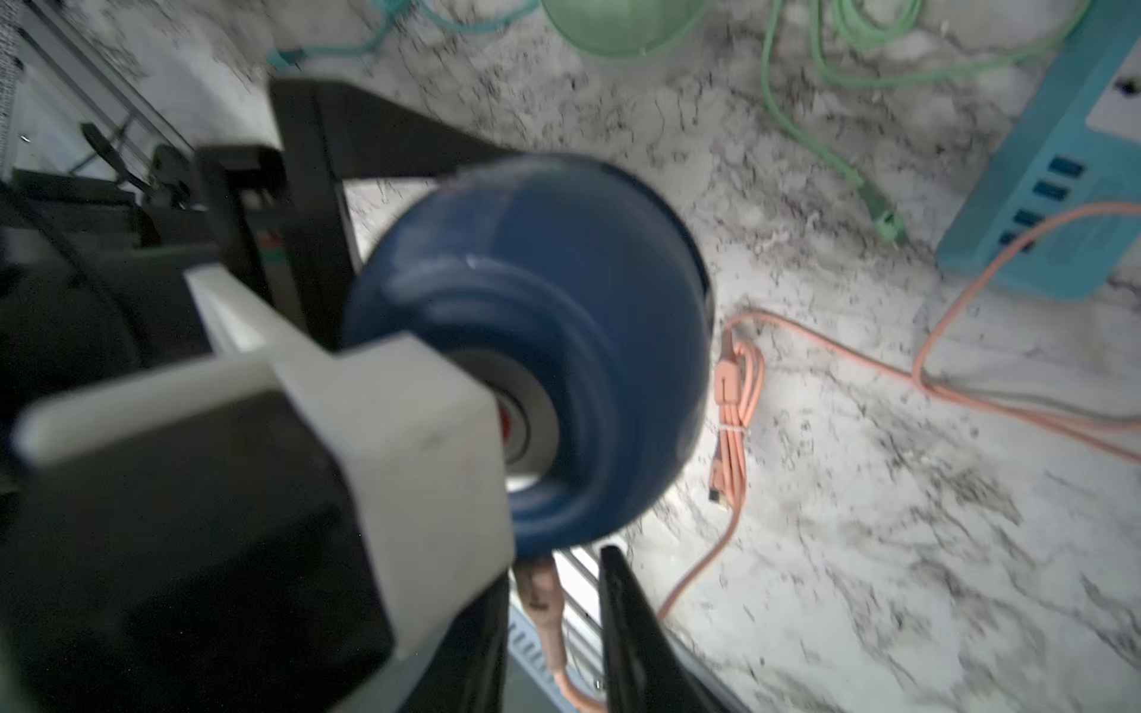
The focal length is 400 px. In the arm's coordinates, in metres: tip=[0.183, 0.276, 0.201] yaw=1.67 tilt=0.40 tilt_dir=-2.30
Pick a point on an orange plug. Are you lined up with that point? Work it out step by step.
Orange plug: at (539, 592)
Going straight down, the gripper lands at: (558, 573)
Error right in the image ≈ -0.003 m
Error up in the image ≈ -0.004 m
Image right, in the arm's axes = (cos(yaw), sin(yaw)) = (cos(1.67), sin(1.67)) = (-0.099, 0.995)
Image up, in the arm's axes = (-sin(yaw), cos(yaw)) = (-0.995, -0.099)
Move = error right × image right + error up × image up = -0.003 × (-0.099, 0.995) + (-0.004) × (-0.995, -0.099) = (0.004, -0.003) m
New position = tip + move = (0.183, 0.276) + (0.004, -0.003) = (0.187, 0.273) m
Distance to move = √(0.004² + (-0.003)²) = 0.005 m
Lined up (within 0.02 m)? 0.005 < 0.02, so yes
